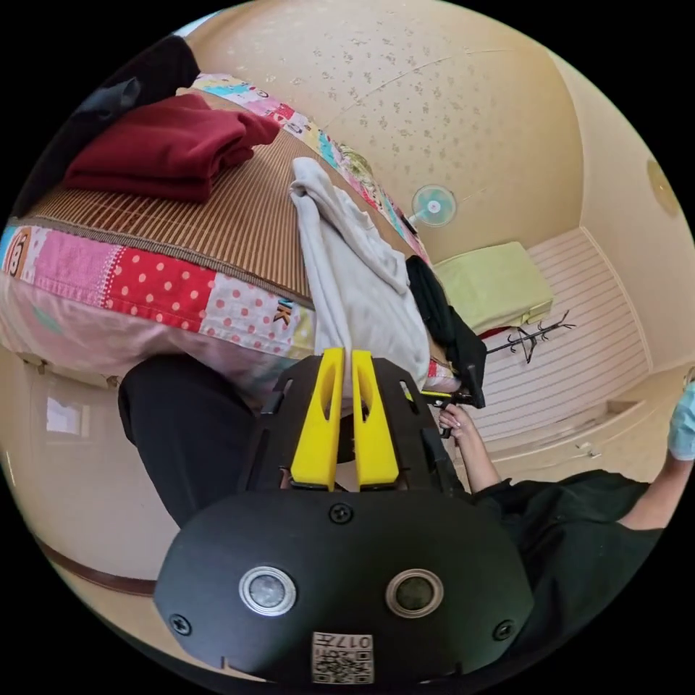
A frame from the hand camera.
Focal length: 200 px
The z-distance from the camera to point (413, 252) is 1.13 m.
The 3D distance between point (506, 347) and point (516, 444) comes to 1.15 m.
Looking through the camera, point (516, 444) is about 1.78 m away.
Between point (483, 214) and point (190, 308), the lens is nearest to point (190, 308).
